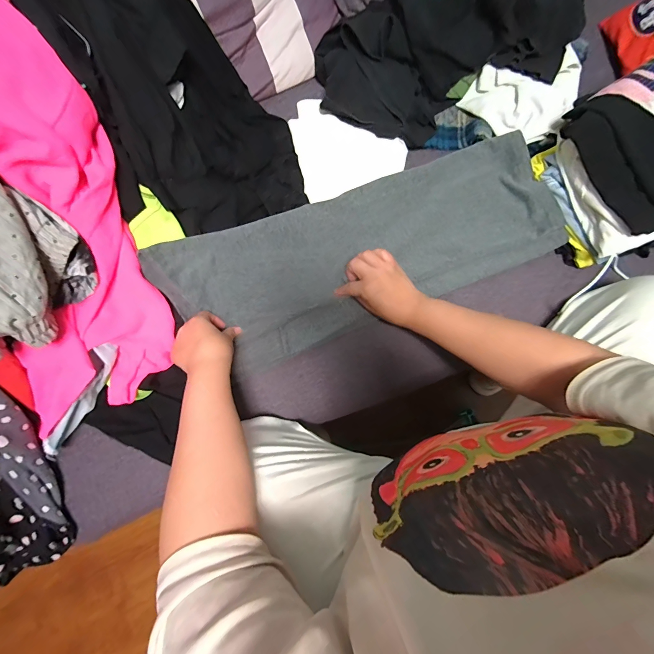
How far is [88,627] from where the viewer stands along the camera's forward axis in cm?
76.7

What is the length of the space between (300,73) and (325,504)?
74.4cm

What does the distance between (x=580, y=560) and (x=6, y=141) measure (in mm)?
667

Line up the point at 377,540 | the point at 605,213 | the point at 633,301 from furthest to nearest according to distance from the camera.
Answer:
1. the point at 605,213
2. the point at 633,301
3. the point at 377,540

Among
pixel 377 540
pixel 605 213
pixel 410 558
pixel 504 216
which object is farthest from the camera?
pixel 504 216

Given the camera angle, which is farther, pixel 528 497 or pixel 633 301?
pixel 633 301

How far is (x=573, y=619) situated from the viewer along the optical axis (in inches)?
6.99

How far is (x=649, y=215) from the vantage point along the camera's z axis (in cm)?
45.5

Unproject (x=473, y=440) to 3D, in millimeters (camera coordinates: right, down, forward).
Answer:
(156, 121, 333)

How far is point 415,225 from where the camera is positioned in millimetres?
595

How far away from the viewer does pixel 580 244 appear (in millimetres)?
549

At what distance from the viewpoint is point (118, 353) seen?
48.8 cm

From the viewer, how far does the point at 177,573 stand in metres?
0.265

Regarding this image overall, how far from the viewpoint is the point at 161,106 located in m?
0.450

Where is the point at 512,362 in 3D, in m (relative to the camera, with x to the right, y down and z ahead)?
(0.230, 0.044, 0.390)

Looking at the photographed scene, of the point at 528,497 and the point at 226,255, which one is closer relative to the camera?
the point at 528,497

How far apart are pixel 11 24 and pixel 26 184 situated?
168mm

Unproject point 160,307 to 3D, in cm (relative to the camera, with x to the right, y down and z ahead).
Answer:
(-26.7, -3.1, 50.5)

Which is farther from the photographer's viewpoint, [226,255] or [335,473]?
[226,255]

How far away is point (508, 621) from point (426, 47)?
752mm

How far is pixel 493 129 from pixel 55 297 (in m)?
0.798

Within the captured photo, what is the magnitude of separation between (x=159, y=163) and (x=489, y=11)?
0.581m

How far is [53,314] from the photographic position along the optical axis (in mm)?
444
